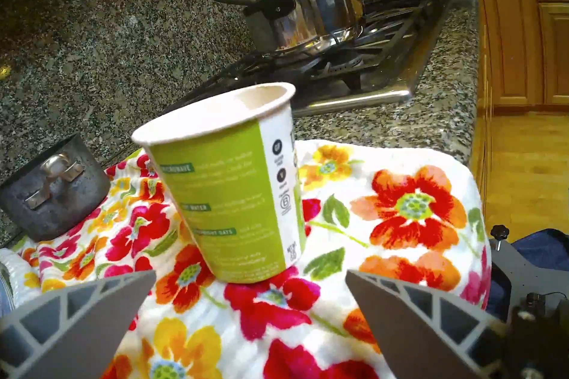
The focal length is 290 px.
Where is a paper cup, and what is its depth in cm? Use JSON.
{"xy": [221, 151], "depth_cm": 12.1}
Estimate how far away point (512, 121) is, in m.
1.392
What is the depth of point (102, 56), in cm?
58.5
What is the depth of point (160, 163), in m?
0.132
